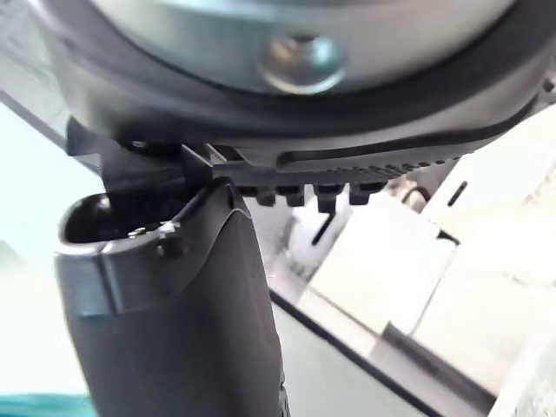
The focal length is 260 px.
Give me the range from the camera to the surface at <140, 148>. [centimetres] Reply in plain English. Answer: Estimated at 6.7 cm.
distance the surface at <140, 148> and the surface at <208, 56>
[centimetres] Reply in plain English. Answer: Looks like 3.0 cm.
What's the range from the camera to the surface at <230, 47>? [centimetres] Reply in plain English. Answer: About 4.9 cm.
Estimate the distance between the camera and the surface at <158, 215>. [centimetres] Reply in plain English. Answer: Somewhere near 6.9 cm.
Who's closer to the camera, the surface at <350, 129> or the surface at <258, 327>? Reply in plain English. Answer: That would be the surface at <350, 129>.
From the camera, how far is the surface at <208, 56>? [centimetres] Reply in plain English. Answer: Roughly 5.2 cm.
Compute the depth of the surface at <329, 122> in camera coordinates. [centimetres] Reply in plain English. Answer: Looks like 6.1 cm.
